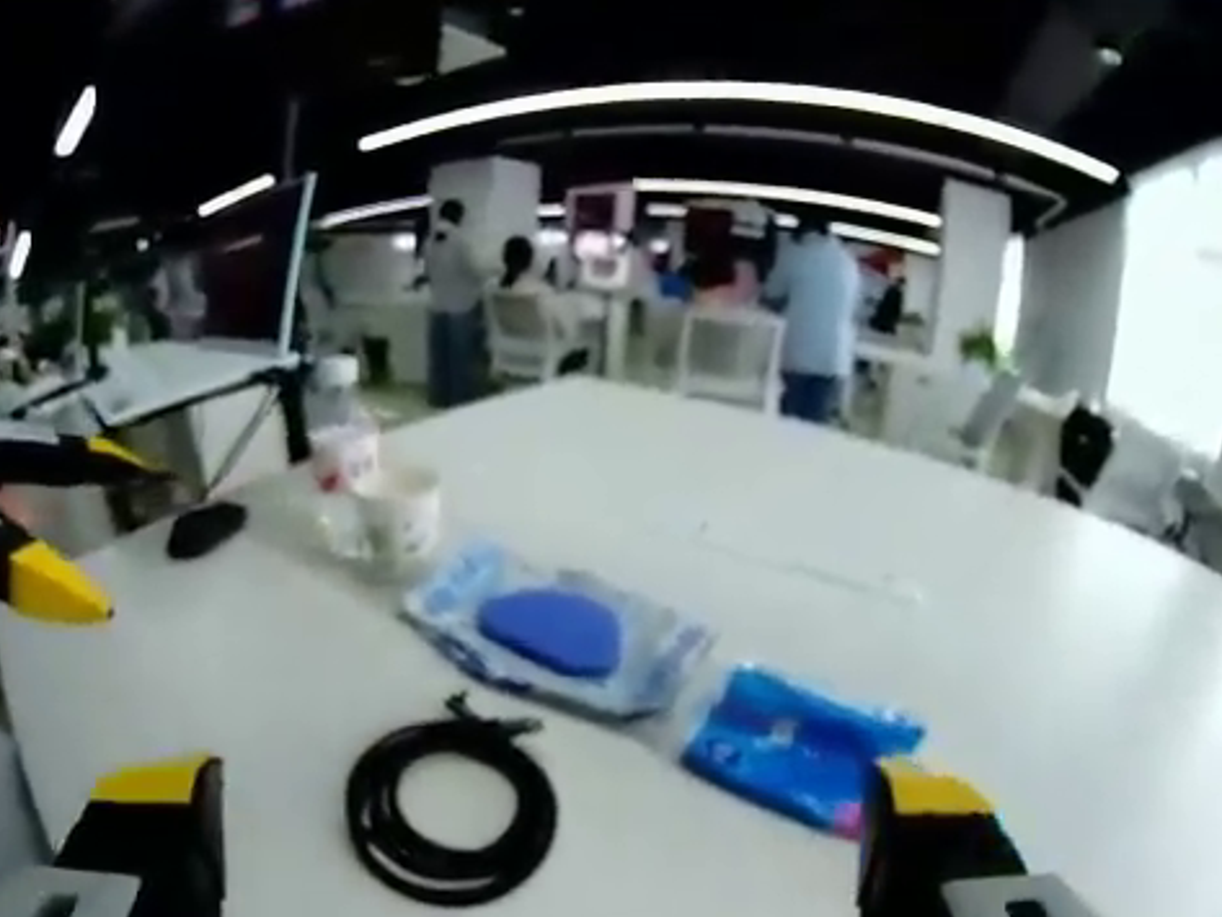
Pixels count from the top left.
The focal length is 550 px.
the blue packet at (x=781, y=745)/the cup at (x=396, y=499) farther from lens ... The cup.
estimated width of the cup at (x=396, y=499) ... 7 centimeters.
